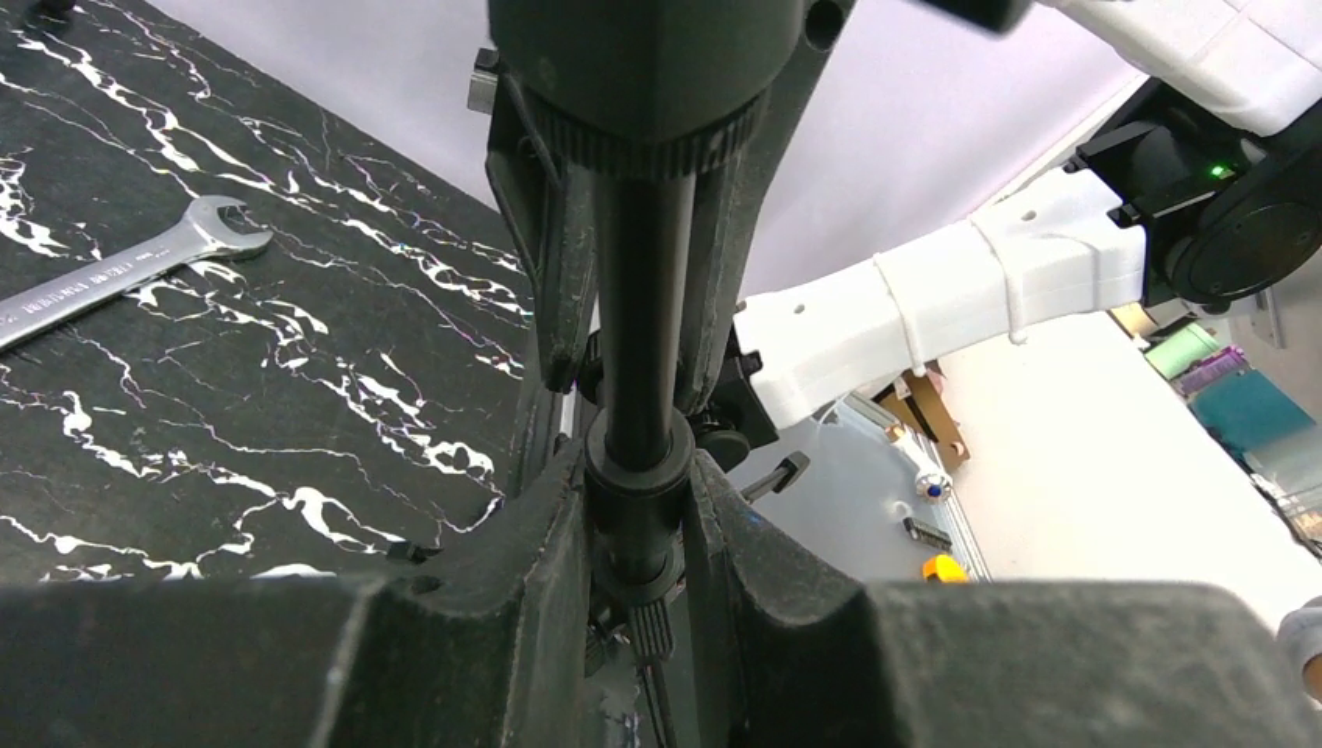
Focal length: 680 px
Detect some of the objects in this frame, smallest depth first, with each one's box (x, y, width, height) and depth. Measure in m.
silver wrench: [0, 196, 273, 156], 0.369 m
teal box: [1189, 371, 125, 82], 1.989 m

